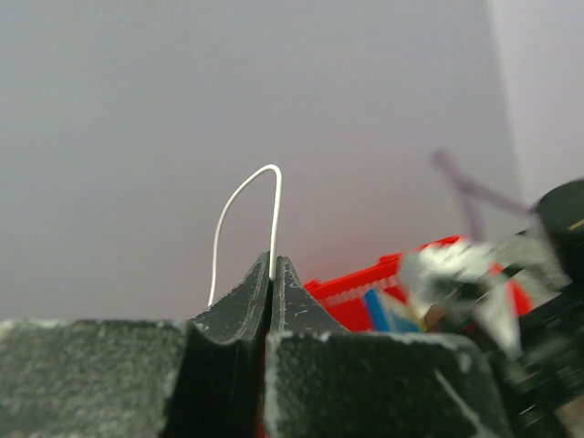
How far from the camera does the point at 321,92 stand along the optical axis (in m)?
0.687

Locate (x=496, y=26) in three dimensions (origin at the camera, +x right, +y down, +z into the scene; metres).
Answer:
(0.459, -0.433, 0.787)

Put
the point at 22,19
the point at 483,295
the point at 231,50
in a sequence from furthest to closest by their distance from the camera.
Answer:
the point at 231,50
the point at 22,19
the point at 483,295

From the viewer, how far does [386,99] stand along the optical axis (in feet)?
2.424

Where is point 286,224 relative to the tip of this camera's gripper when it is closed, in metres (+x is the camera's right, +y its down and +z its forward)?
(-0.004, -0.012, 0.570)

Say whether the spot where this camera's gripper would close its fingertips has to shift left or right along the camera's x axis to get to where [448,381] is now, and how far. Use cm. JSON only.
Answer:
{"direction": "right", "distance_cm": 2.0}

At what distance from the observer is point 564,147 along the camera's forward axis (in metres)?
0.790

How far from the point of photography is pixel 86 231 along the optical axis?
1.879ft

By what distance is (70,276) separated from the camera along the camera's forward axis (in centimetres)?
57.2

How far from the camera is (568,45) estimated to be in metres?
0.689

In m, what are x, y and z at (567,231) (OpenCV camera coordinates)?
(0.158, 0.006, 0.201)

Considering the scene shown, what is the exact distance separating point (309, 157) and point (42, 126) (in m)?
0.445

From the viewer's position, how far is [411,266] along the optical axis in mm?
238

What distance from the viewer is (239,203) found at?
67.2 cm

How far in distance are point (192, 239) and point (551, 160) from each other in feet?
2.720

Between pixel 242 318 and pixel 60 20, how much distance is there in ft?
2.010

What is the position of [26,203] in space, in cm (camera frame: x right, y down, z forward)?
(-39.5, -2.7, 52.9)

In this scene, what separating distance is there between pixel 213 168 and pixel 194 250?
15.4cm

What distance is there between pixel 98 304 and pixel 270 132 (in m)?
0.425

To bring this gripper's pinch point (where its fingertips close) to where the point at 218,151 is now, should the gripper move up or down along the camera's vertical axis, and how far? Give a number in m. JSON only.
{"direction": "up", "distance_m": 0.143}

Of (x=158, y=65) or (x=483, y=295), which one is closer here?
(x=483, y=295)

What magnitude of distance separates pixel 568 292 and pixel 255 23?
1.961 ft

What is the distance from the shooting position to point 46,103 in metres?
0.519

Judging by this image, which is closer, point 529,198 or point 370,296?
point 370,296

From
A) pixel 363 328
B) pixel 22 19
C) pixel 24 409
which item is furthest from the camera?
pixel 363 328

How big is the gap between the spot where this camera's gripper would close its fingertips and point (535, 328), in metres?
0.199

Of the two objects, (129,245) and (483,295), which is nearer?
(483,295)
